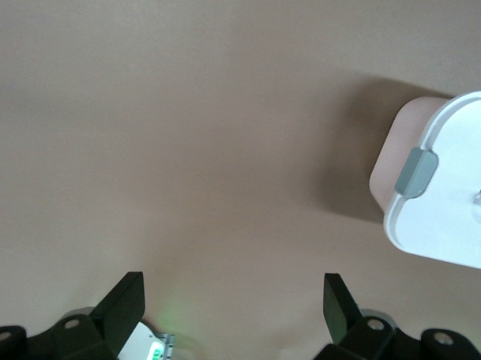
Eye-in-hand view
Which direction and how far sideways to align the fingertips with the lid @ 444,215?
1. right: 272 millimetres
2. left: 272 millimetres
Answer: 1. right: 272 millimetres
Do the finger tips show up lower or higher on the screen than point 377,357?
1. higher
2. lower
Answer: 1. higher
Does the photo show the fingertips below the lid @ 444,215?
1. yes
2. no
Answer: 1. yes
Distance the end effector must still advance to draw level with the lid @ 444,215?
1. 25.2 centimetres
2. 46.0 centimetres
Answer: 1. 25.2 centimetres
